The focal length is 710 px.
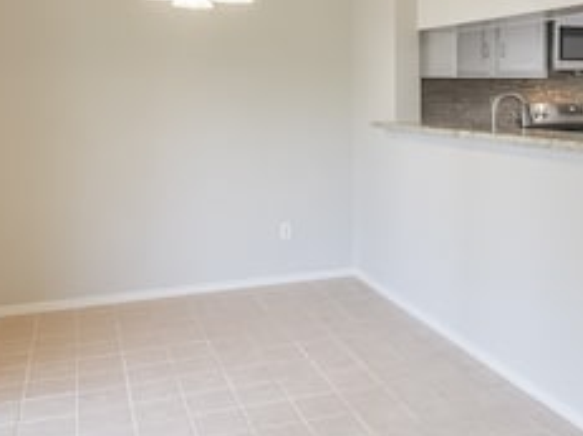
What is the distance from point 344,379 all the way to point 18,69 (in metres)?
2.80

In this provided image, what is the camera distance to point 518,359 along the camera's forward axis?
347 centimetres

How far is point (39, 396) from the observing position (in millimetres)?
3623

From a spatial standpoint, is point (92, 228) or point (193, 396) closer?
point (193, 396)

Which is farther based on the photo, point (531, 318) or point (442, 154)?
point (442, 154)

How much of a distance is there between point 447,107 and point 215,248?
1.93 meters

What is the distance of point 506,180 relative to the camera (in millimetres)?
3436

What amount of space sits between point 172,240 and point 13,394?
1.60 meters

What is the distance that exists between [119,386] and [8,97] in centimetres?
206

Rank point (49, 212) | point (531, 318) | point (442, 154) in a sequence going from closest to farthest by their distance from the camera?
point (531, 318) < point (442, 154) < point (49, 212)

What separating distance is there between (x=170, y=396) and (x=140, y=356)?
0.57 meters

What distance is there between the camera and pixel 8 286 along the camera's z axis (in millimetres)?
4824

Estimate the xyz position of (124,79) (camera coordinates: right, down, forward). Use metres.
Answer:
(-1.09, -0.95, 4.78)

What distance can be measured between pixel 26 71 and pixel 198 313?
1.88 metres

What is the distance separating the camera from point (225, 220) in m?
5.12

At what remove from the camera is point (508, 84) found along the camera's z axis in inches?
200

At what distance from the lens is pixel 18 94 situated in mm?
4622

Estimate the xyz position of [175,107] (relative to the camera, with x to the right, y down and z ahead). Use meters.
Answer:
(-0.78, -0.79, 4.89)

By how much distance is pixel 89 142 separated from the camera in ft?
15.7

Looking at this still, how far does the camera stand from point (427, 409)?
10.8 ft

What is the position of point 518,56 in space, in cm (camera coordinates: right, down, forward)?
(145, -103, 425)

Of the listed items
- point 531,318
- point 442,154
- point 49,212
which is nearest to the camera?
point 531,318

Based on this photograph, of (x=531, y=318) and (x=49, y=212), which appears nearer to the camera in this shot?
(x=531, y=318)
